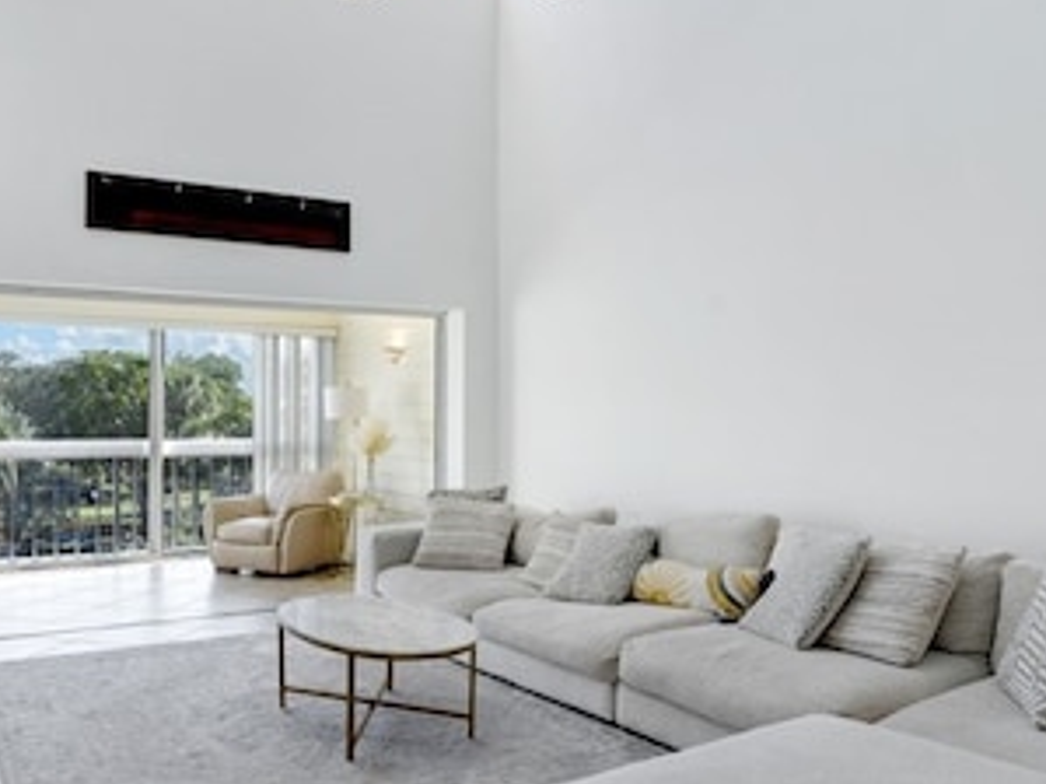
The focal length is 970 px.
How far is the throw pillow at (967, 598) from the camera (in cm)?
356.6
